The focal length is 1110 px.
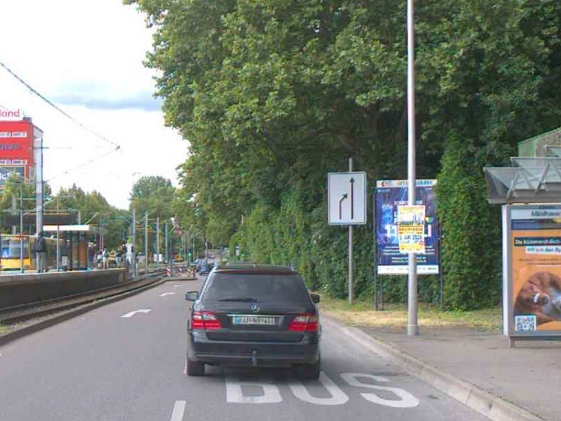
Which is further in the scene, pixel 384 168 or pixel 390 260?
pixel 384 168

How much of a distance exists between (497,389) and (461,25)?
71.0 ft

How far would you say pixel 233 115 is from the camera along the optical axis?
33.9 metres

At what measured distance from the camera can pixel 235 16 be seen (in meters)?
35.8

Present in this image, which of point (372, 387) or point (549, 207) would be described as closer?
point (372, 387)

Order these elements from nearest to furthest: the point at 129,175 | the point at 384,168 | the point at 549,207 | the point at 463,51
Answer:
1. the point at 549,207
2. the point at 463,51
3. the point at 384,168
4. the point at 129,175

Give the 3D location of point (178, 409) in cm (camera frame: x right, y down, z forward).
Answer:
(-105, 197, 1139)

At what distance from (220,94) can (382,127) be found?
725 centimetres

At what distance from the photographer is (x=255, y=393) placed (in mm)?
13320

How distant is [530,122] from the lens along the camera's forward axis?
32440mm

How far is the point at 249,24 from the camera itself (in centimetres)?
3732

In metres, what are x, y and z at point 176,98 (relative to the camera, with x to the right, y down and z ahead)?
(-3.74, -3.84, 39.93)

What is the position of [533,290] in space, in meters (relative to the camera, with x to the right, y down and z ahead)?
(4.05, 1.23, 18.14)

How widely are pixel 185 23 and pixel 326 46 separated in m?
4.70

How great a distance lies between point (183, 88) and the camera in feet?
131

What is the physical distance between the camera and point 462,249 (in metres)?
32.8

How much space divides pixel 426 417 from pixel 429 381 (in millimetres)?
3559

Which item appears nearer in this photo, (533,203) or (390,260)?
(533,203)

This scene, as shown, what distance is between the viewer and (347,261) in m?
39.3

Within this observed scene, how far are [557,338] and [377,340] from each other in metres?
3.38

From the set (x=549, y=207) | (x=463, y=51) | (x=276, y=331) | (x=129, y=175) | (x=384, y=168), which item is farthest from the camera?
(x=129, y=175)

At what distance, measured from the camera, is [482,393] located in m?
12.3

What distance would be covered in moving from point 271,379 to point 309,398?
82.3 inches
